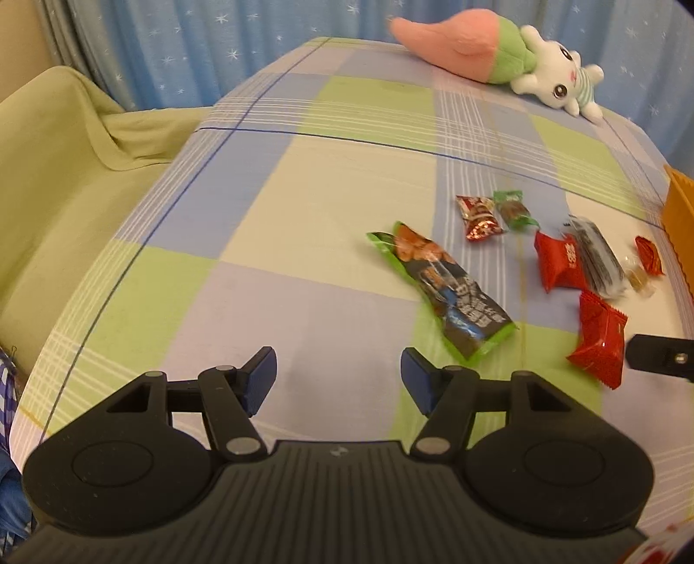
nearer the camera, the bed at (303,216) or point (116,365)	Point (116,365)
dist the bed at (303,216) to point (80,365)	21.5 cm
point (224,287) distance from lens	21.8 cm
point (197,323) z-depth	20.3 cm
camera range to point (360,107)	35.8 cm
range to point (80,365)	18.0 cm
